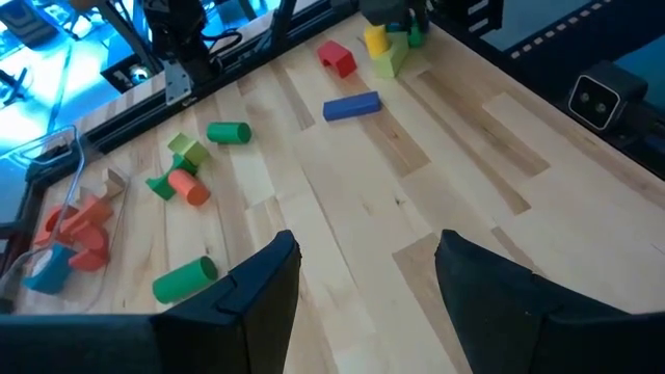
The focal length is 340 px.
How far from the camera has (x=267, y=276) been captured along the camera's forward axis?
0.240ft

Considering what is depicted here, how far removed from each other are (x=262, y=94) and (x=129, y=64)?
65.34 inches

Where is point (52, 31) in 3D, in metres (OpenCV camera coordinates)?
(-2.952, -1.654, 3.470)

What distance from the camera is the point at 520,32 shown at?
5.297 ft

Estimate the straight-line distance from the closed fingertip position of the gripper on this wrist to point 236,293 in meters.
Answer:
0.053

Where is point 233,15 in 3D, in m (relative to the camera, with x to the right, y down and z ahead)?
(-0.784, -1.341, 2.554)

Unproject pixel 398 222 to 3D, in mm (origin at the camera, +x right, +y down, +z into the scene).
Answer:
(64, 33, 342)

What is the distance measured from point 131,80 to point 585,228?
215.6 centimetres

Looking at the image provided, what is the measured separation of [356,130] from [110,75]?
1.921m

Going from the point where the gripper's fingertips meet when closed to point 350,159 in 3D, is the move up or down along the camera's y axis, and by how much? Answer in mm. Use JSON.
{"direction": "up", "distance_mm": 57}

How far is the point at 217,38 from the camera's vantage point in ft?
2.055

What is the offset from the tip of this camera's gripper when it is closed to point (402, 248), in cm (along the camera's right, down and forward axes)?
(5.4, 3.7, 21.5)

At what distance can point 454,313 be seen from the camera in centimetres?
9.2

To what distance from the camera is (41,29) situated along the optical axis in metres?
3.423

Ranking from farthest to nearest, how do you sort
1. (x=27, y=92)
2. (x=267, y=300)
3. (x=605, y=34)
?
(x=27, y=92) → (x=605, y=34) → (x=267, y=300)

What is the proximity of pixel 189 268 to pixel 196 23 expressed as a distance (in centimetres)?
39.9

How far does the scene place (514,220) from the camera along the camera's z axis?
0.303m

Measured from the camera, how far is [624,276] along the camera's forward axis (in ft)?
0.829

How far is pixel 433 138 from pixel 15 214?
66.6cm

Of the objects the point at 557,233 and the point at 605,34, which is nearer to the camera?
the point at 557,233

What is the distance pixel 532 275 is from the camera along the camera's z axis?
0.074 m

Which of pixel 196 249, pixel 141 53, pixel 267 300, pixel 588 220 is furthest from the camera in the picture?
pixel 141 53

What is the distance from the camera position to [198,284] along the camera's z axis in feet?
1.180

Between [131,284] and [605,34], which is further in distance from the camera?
[605,34]

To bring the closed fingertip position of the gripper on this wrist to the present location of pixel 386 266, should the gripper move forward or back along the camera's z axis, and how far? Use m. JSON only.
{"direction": "forward", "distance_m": 0.211}

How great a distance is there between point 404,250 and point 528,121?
0.195 metres

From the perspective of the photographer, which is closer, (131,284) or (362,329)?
(362,329)
